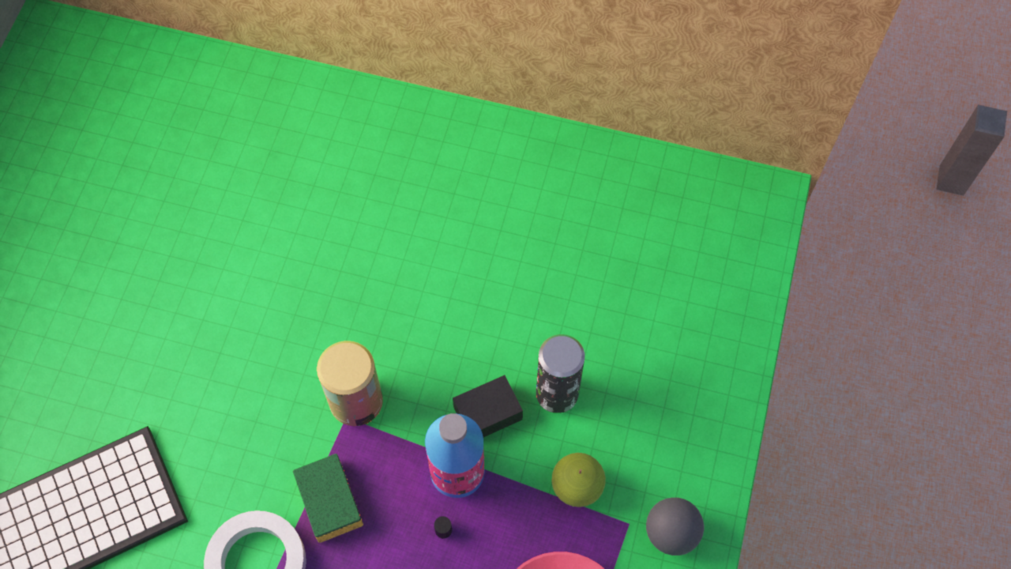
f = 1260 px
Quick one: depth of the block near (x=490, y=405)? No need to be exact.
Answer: 1.5 meters
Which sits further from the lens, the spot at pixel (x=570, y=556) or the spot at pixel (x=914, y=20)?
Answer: The spot at pixel (x=914, y=20)
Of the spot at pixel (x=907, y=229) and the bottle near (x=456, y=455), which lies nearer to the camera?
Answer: The bottle near (x=456, y=455)
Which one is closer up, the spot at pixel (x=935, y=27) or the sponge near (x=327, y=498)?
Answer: The sponge near (x=327, y=498)
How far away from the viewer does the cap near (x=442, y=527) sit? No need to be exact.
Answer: 1.5 meters
